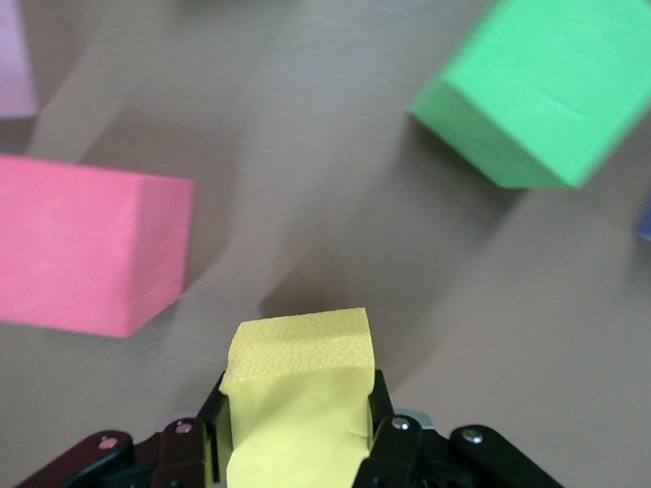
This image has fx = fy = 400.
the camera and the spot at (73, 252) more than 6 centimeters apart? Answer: yep
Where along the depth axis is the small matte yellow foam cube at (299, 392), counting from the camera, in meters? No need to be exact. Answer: 0.13 meters
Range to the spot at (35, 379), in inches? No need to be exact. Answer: 8 inches
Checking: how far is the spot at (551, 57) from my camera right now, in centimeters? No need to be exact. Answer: 13 centimeters
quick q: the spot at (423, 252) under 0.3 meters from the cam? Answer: yep
